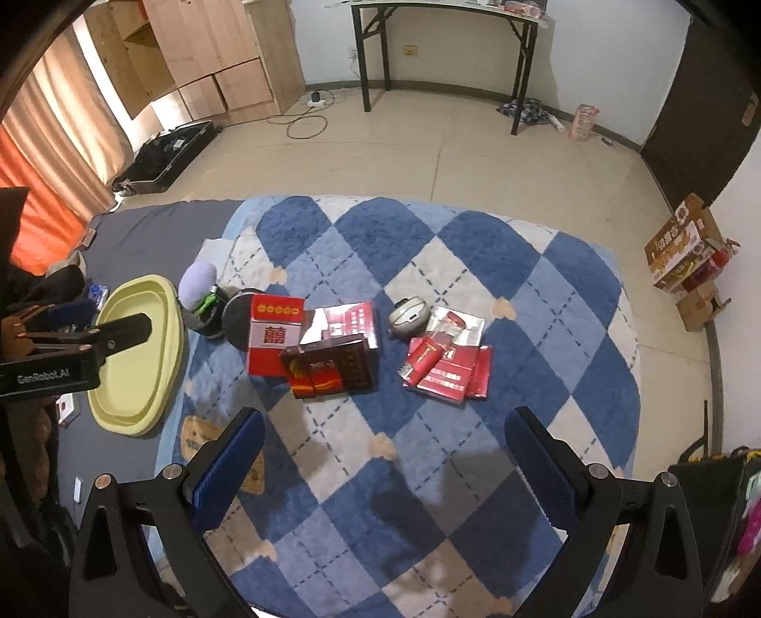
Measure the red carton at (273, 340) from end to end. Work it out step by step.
Physical size ≈ 10.2 cm
Edges: (270, 376), (278, 295)
Size in the image = √((278 − 270)² + (376 − 295)²) = 81 px
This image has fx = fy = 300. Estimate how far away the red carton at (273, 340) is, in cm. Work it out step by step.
Distance = focal length × physical size / size in the image = 300 × 10.2 / 81 = 37.8 cm
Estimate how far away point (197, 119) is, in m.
1.368
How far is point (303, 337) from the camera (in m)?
0.377
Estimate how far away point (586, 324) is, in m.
0.362
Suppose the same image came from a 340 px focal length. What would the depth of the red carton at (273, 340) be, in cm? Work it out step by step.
Distance = focal length × physical size / size in the image = 340 × 10.2 / 81 = 42.8 cm
